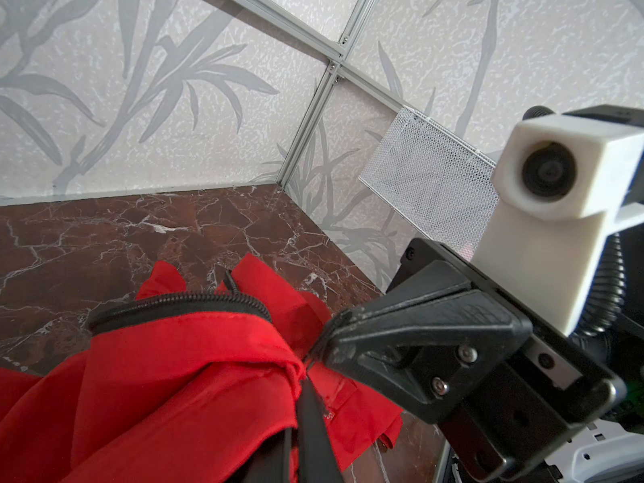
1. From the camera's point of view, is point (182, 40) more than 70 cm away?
no
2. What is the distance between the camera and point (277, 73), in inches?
around 25.9 in
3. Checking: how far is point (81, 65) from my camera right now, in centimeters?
around 37.4 cm
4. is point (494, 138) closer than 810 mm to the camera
yes
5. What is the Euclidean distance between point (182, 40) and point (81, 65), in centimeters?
around 16.6 cm
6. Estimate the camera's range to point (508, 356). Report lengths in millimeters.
around 129 mm
